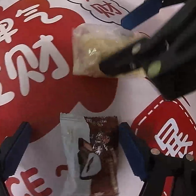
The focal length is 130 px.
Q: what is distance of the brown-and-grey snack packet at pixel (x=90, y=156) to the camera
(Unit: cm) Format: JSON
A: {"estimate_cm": 9.5}
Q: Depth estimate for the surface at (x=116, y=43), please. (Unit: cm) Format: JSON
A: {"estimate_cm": 12.0}
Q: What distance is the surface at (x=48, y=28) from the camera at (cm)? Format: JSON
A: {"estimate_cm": 15.2}
